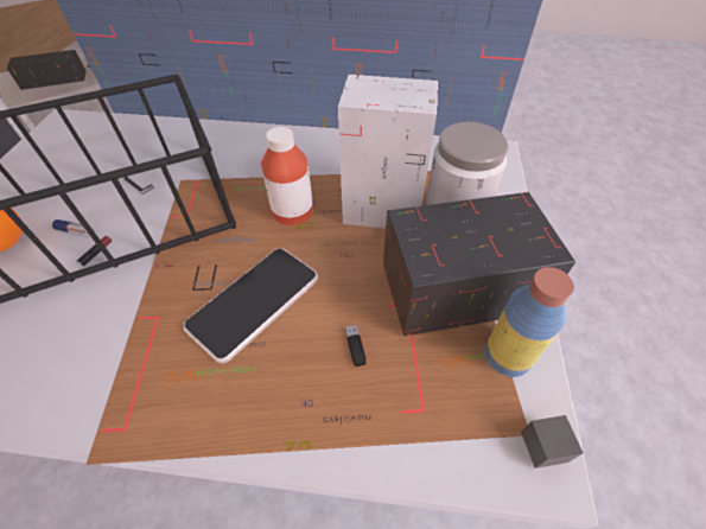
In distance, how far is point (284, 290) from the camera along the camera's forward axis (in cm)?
46.2

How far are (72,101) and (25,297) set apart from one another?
0.792ft

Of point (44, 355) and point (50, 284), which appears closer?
point (44, 355)

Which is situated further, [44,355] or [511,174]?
[511,174]

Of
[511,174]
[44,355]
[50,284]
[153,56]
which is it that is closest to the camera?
[44,355]

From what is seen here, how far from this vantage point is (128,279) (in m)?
0.49

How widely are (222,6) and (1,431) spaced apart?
0.67 m

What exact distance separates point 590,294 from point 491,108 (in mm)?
1020

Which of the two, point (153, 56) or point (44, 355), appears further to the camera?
point (153, 56)

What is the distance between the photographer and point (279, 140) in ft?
1.48

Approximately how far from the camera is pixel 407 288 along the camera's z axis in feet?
1.25

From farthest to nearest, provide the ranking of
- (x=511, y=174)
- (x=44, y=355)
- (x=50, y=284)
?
(x=511, y=174) → (x=50, y=284) → (x=44, y=355)

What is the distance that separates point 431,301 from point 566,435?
0.16 meters

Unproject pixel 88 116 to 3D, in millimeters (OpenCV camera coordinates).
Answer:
(-452, -253, 702)

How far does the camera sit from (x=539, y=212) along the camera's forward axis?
1.366 ft

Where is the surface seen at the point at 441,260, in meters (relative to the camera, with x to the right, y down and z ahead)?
(0.084, -0.004, 0.379)

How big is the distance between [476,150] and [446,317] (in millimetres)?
178

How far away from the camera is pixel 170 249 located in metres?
0.51

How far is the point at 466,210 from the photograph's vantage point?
0.42m

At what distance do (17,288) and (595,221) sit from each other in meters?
1.88

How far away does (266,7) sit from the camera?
67.4cm

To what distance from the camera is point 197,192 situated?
0.58 metres

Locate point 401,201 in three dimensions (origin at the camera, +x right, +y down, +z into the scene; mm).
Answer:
(59, -77, 488)
